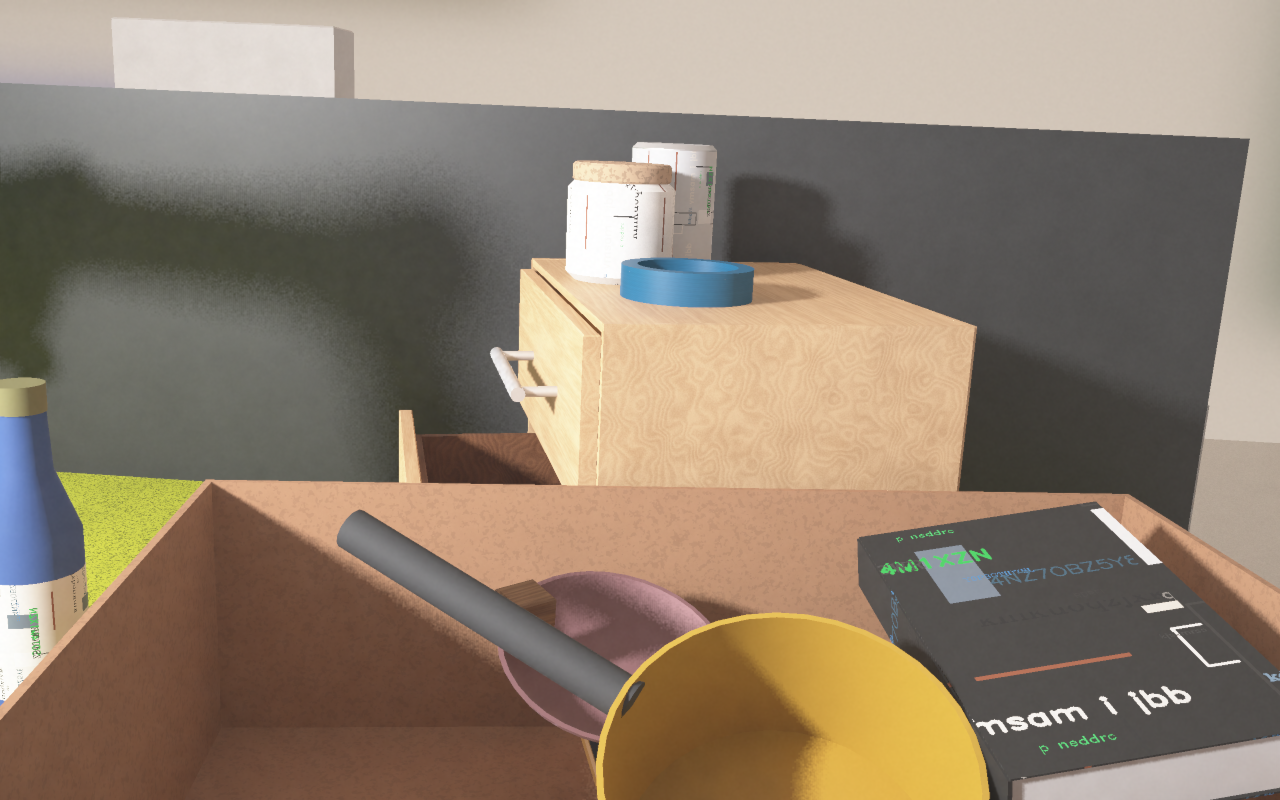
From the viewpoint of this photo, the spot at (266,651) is 75.5 centimeters away.
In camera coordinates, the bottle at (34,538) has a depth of 69.4 centimeters.
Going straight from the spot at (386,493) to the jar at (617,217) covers 30.5 centimeters.
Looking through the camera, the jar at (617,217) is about 91.8 centimeters away.
